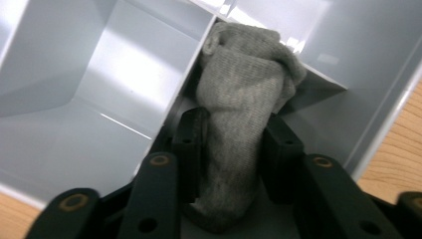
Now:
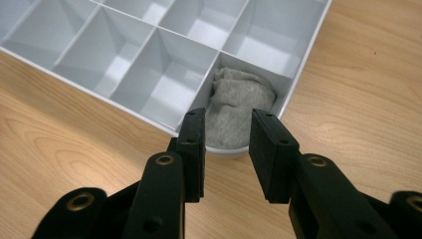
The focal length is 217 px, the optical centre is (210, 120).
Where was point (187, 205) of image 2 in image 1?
hidden
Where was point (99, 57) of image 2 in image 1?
out of view
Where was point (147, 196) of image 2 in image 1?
on the gripper
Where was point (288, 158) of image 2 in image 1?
on the gripper
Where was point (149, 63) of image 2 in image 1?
[67, 15]
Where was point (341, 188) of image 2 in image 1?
on the gripper
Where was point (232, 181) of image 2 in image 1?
hidden
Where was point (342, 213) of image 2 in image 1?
on the gripper
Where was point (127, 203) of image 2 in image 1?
on the gripper
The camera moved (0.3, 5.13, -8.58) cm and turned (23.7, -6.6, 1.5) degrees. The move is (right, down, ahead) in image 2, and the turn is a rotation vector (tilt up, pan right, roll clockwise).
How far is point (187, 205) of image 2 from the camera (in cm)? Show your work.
In image 1: hidden, so can't triangulate
Estimated depth: about 19.6 cm
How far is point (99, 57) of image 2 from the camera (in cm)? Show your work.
In image 1: out of view, so can't triangulate
Estimated depth: about 22.0 cm
